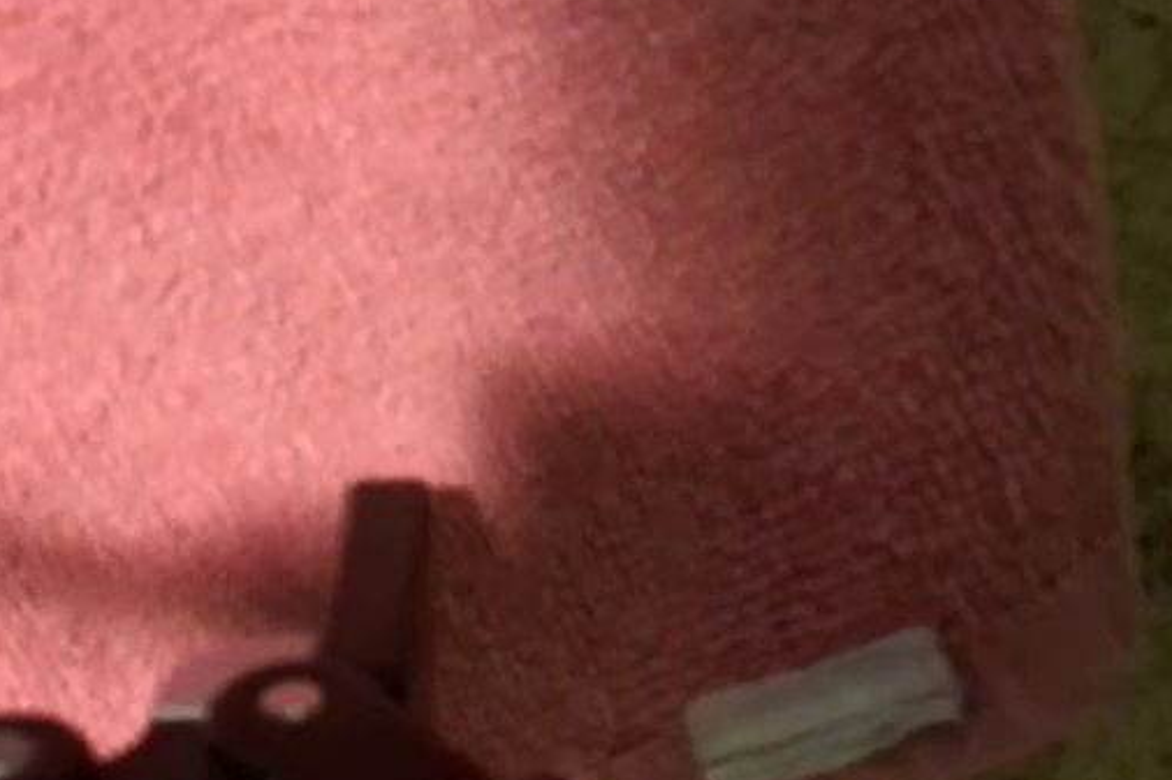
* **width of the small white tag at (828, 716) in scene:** 1.0 centimetres.
